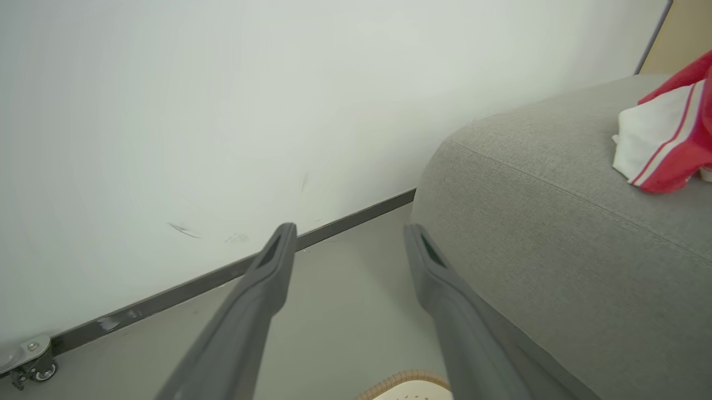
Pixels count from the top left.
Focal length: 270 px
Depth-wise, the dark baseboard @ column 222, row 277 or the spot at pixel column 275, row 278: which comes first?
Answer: The spot at pixel column 275, row 278.
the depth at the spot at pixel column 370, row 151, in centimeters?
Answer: 70.2 centimeters.
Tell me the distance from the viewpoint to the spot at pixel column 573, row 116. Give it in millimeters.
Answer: 446 millimeters.
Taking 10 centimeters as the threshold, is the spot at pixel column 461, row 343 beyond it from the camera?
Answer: No.
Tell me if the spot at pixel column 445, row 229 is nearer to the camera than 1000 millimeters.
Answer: Yes.
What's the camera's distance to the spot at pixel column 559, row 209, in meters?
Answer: 0.336 meters.
